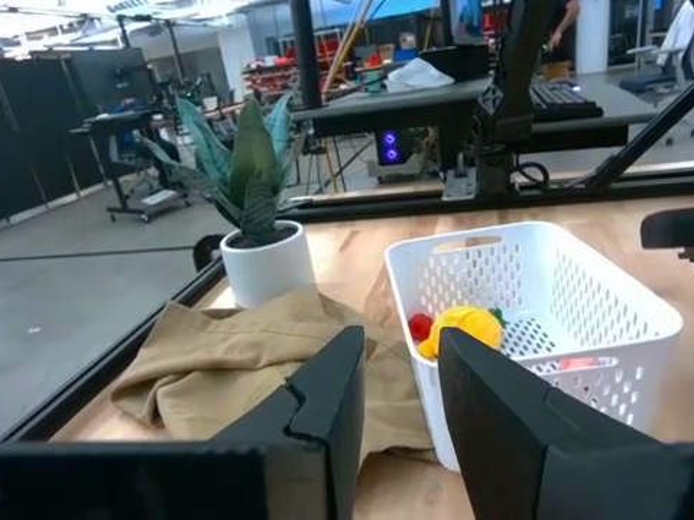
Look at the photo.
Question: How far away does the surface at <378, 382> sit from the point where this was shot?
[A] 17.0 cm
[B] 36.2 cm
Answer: [B] 36.2 cm

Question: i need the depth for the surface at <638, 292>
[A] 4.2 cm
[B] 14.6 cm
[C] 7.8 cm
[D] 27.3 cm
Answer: [D] 27.3 cm

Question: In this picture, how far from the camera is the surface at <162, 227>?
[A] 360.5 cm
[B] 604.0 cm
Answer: [A] 360.5 cm

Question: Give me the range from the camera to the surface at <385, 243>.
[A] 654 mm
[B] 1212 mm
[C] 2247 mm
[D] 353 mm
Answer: [A] 654 mm

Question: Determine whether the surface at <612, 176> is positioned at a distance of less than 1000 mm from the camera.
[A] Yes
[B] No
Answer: [A] Yes

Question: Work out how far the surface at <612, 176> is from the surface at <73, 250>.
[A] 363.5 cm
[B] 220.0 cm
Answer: [A] 363.5 cm

